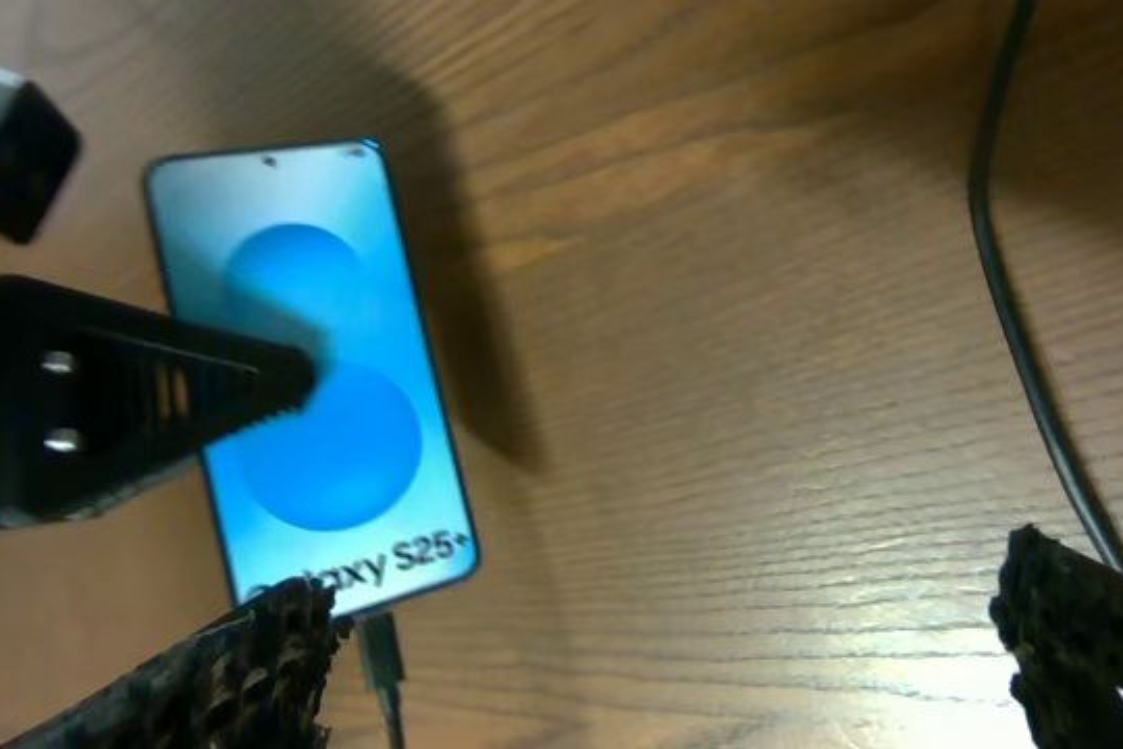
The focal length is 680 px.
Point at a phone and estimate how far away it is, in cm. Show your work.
Position in the image: (335, 479)
Edges: (257, 150), (363, 608)
Apparent size = sqrt((363 - 257)^2 + (608 - 150)^2) = 470 px
Physical size ≈ 15.3 cm
Distance = focal length * physical size / apparent size = 680 * 15.3 / 470 = 22.1 cm
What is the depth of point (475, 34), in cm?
25.8
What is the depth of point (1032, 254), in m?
0.18
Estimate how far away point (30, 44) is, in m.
0.42
